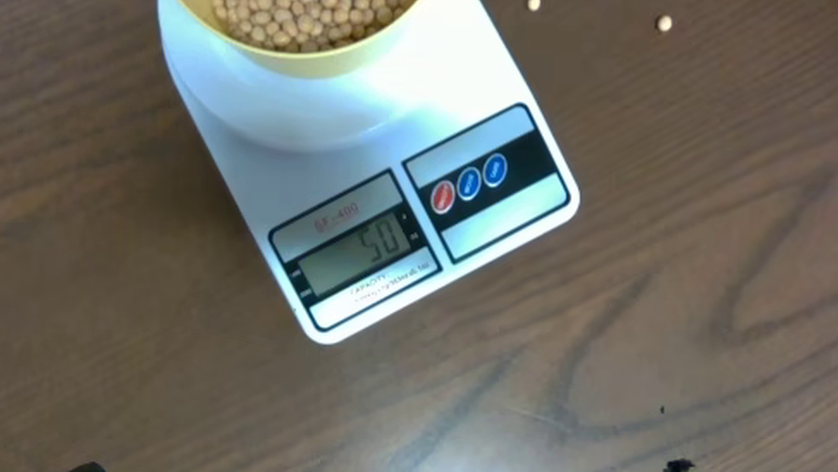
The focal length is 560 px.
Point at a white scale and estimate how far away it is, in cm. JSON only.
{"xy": [429, 188], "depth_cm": 27.0}
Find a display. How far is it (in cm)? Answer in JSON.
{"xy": [363, 250], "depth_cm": 26.9}
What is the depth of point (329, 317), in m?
0.269
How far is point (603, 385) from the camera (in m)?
0.284
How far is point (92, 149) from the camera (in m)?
0.290
